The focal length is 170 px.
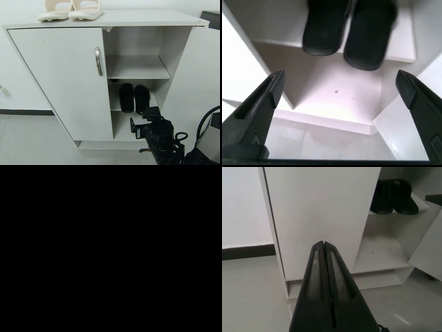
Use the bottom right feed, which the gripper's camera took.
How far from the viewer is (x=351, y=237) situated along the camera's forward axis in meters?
0.49

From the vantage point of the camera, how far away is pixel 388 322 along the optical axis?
0.66m

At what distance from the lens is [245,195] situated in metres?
0.58

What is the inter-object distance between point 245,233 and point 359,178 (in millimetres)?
522

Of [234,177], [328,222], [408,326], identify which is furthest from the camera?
[408,326]

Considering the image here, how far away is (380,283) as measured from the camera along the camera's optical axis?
2.481 feet

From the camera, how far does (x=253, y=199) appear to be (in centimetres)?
59.5

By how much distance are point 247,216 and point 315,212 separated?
37.2cm

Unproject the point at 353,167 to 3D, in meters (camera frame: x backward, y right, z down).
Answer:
(-0.356, 0.042, -0.167)

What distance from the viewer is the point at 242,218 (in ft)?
2.07

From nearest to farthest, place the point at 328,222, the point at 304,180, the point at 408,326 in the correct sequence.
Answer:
the point at 304,180
the point at 328,222
the point at 408,326

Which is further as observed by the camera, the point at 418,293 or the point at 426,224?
the point at 418,293

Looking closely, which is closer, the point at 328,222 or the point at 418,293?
the point at 328,222

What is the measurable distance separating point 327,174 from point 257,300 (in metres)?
0.54

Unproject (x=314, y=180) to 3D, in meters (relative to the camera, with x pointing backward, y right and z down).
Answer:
(-0.351, -0.037, -0.143)

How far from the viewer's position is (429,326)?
0.66 meters

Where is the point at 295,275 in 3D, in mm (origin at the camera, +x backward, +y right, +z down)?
(-544, -120, 85)

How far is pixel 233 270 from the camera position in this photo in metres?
0.70

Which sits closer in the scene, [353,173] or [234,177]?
[353,173]

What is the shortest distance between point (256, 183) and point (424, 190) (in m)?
0.55

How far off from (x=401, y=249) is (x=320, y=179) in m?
0.49

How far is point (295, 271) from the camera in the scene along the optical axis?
52.9 centimetres

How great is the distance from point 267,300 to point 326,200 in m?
0.47
